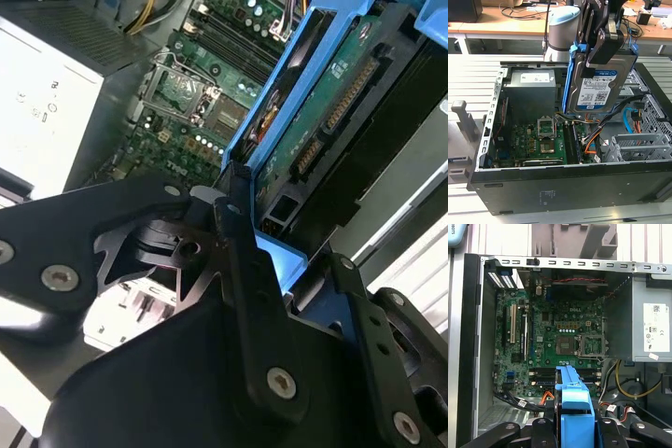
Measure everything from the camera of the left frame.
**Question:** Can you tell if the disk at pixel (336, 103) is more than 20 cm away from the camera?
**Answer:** no

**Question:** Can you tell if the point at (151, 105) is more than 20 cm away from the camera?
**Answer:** yes

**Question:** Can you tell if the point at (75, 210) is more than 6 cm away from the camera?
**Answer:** yes

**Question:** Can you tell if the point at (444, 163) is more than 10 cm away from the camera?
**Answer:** yes

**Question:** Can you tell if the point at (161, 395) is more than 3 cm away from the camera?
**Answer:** yes

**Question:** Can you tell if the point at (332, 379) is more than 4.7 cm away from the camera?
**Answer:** yes

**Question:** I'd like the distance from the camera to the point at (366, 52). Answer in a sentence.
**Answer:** The depth of the point at (366, 52) is 10.4 cm.

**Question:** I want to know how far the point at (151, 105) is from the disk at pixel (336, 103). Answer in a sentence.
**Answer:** distance from the point at (151, 105) to the disk at pixel (336, 103) is roughly 32.3 cm

